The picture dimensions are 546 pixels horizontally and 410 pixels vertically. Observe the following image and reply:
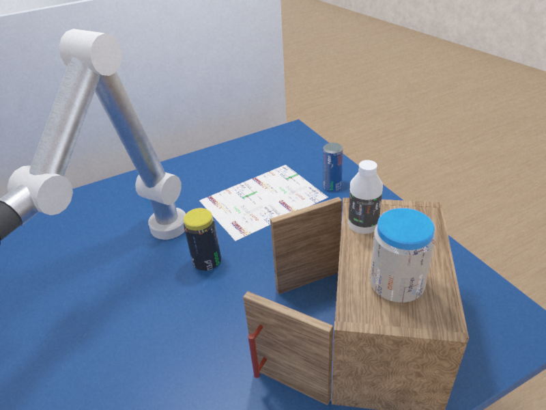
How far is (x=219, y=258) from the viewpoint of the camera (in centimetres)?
107.9

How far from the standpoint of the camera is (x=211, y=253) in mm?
1046

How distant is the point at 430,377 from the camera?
0.707m

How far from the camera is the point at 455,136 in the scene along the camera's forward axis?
2741mm

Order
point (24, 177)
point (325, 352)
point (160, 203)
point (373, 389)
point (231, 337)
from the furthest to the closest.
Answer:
point (160, 203)
point (231, 337)
point (24, 177)
point (373, 389)
point (325, 352)

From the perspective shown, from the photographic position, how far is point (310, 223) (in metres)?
0.917

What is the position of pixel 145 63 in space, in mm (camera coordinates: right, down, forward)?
(-391, -435, 1405)

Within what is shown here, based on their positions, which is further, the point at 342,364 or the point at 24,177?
the point at 24,177

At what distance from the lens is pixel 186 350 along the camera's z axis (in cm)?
90.8

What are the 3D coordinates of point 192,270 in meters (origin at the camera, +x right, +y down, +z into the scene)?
(-0.189, 0.155, 1.079)

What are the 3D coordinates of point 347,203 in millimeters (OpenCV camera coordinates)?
(148, -3, 907)

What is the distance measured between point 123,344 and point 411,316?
22.81 inches

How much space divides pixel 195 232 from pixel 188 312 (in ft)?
0.563

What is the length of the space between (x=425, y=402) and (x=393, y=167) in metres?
1.892

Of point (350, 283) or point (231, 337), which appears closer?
point (350, 283)

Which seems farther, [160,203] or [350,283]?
[160,203]

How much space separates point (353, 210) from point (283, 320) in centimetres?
23.6

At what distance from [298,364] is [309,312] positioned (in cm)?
20.1

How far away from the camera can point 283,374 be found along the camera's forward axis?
814mm

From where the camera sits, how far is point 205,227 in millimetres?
999

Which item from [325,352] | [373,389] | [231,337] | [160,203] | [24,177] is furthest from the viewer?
[160,203]

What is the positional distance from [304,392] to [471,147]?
222.5cm

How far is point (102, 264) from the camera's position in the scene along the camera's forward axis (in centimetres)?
111.7
